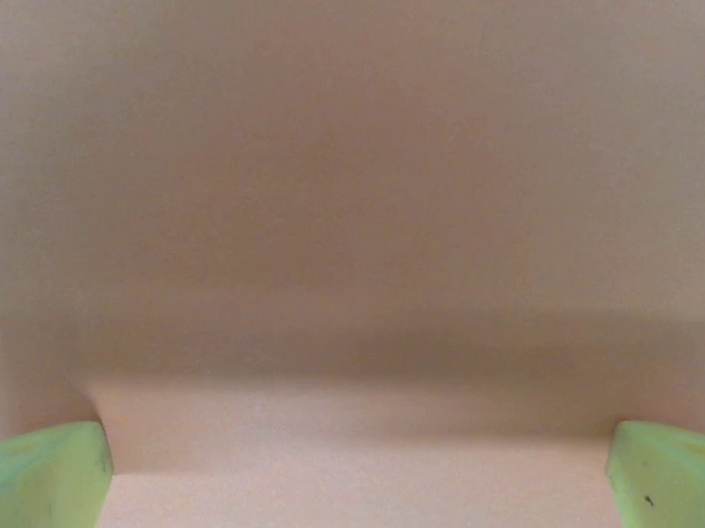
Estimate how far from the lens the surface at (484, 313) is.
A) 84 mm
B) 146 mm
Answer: A
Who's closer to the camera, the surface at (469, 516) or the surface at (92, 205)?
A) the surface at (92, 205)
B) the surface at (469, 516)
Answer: A
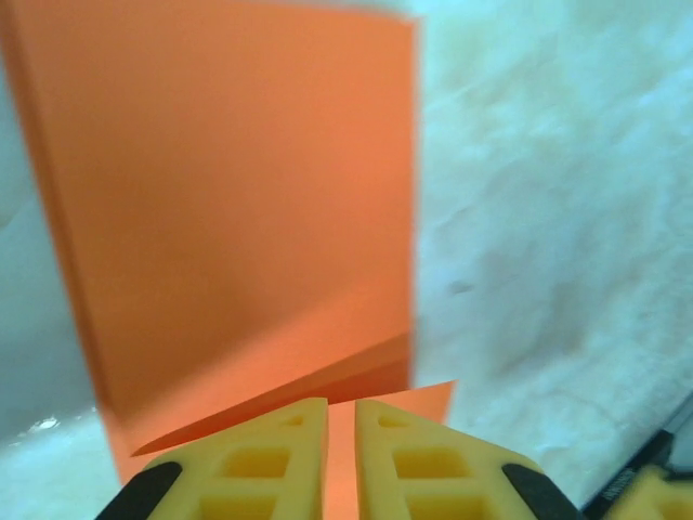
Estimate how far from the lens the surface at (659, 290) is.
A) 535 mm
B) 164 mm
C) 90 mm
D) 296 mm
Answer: D
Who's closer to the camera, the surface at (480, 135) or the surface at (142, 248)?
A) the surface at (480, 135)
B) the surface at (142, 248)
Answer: B
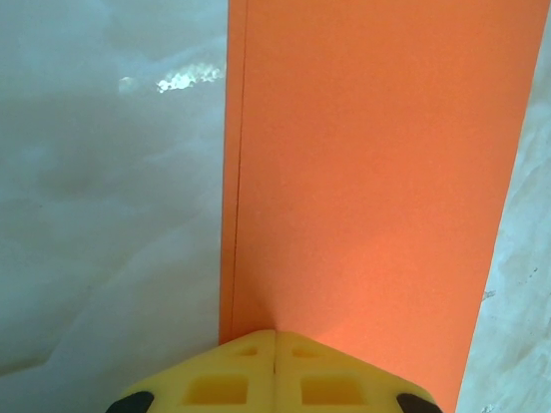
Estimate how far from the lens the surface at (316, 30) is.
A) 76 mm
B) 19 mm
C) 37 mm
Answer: A
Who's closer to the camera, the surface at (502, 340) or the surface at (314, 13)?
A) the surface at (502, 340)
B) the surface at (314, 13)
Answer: B
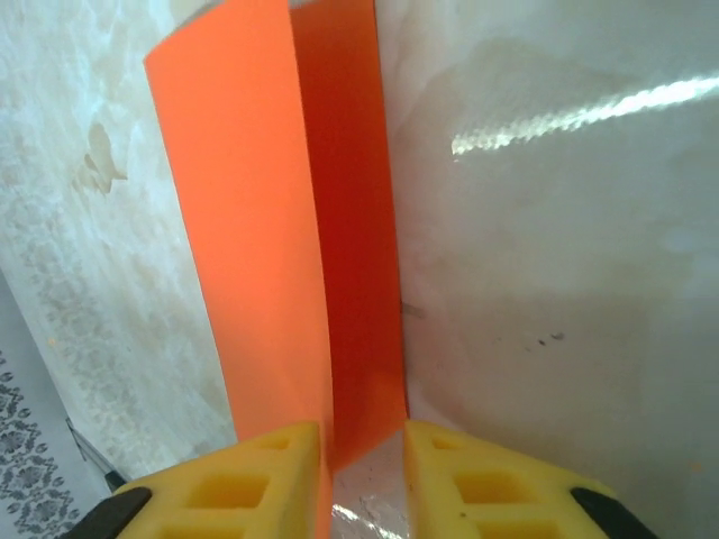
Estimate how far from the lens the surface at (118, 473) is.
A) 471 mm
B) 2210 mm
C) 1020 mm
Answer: A
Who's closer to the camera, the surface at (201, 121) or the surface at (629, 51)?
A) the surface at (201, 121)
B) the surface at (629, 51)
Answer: B
